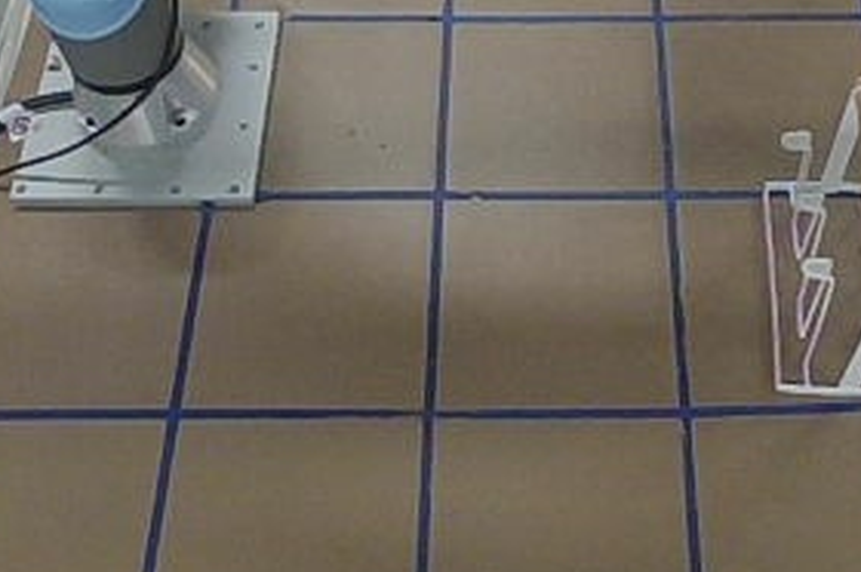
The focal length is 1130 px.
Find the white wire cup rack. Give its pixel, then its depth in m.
(844, 302), 1.117 m
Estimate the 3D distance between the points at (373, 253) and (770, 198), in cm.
41.1
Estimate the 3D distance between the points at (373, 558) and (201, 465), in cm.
18.4
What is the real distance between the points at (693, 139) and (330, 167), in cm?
38.7
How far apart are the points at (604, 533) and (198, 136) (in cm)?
59.3
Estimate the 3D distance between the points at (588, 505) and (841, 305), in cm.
32.1
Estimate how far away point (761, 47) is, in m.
1.28
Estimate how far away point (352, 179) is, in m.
1.19
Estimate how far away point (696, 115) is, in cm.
123.2
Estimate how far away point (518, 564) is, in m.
0.99
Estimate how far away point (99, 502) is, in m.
1.02
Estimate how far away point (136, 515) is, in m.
1.02
